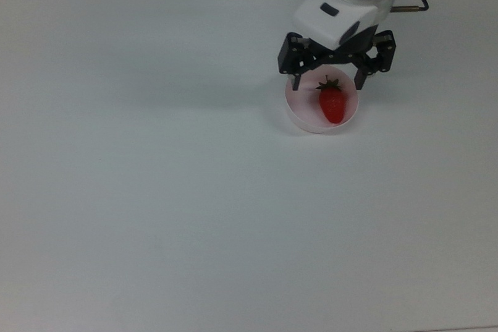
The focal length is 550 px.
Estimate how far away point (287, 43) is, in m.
0.74
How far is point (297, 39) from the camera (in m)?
0.73
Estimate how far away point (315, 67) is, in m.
0.76
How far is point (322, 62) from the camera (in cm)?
74.7
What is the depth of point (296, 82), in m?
0.80
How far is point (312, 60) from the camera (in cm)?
75.2
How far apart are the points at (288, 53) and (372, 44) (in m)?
0.11
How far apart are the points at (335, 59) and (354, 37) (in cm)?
7.9
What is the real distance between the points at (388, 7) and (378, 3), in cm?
2.9
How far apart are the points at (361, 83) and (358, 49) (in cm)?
11.5
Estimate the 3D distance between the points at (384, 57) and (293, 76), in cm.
12.4
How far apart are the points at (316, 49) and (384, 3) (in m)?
0.13
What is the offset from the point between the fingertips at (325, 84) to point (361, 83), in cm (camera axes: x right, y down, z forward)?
4.6, 0.0, -1.9
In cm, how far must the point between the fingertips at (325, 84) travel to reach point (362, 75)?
5.8
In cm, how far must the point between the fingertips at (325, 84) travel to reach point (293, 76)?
6.2
